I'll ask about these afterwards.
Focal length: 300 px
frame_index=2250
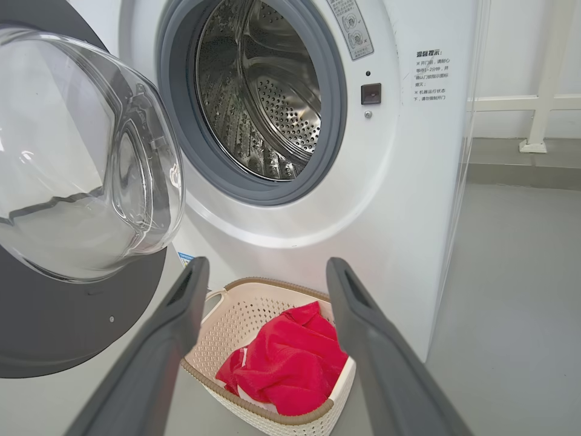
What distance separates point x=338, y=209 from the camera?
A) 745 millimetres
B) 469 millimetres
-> B
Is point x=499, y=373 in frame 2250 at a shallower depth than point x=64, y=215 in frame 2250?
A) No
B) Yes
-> A
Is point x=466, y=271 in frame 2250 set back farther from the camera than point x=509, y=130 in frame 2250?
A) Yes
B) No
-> B
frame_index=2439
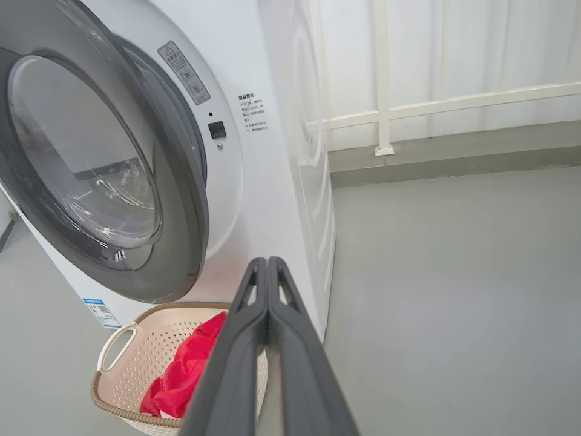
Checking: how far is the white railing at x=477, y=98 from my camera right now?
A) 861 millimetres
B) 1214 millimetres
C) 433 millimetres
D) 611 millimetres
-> B
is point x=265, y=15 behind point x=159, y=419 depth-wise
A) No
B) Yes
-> A
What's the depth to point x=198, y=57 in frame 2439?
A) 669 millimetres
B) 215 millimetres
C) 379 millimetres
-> C
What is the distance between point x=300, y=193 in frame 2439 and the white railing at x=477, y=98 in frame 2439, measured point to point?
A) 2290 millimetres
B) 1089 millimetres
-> B
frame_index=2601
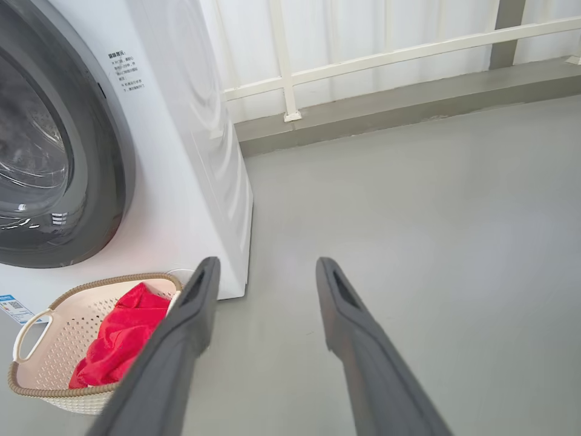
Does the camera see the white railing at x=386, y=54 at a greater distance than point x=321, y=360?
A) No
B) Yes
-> B
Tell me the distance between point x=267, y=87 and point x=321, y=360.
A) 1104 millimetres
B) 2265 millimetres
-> A
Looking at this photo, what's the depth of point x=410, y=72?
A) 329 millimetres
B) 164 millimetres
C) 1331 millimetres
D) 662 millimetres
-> C
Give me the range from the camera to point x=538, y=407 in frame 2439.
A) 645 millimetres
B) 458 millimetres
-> B
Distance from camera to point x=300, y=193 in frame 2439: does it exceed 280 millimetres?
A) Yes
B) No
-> A
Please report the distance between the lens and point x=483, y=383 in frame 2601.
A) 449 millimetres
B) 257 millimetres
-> A
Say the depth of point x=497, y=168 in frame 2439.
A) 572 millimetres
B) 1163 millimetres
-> B
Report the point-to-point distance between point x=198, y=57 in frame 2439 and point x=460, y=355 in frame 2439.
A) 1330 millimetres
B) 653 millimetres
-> B
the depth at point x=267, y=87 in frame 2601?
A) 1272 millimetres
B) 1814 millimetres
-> A
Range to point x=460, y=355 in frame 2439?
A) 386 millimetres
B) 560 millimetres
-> B
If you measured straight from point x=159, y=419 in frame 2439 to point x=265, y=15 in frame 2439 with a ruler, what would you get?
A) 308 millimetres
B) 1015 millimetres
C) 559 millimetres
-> C
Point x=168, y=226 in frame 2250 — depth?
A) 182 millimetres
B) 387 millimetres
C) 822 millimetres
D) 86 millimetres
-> B
